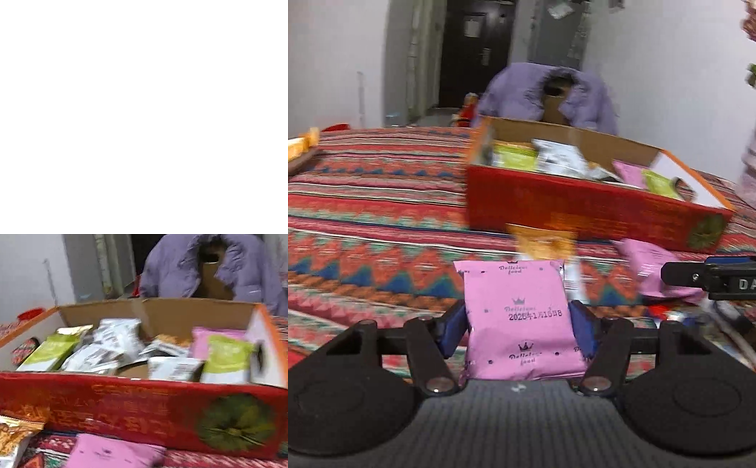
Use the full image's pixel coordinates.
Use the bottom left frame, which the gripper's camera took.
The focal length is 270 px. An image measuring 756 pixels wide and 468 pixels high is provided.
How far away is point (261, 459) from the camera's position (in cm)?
18.6

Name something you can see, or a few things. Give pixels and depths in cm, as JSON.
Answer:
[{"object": "purple jacket", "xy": [248, 264], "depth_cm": 97.1}, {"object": "orange-and-white snack packet", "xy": [1, 447], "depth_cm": 20.7}, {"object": "red cardboard box", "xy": [124, 407], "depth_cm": 19.7}]

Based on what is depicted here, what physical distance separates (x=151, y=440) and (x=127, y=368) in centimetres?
14.4

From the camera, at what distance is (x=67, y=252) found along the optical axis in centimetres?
257.4

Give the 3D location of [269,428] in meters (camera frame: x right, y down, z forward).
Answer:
(0.091, 0.050, 0.169)

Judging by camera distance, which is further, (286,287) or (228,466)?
(286,287)

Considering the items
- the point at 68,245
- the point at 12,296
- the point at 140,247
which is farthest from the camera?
the point at 140,247

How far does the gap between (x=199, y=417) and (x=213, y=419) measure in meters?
0.010

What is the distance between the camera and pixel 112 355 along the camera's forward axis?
328 millimetres

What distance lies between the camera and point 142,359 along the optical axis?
0.341 m

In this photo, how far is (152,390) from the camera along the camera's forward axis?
182 millimetres

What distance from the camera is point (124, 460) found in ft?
0.582

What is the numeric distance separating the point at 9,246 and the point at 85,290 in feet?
3.428

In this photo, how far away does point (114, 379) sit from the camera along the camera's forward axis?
0.190 meters

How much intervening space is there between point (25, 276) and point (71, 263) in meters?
0.552

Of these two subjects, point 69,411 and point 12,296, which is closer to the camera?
point 69,411

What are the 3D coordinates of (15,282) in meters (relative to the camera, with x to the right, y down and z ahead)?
(-1.433, -0.876, 2.774)

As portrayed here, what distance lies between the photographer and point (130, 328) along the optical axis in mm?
373
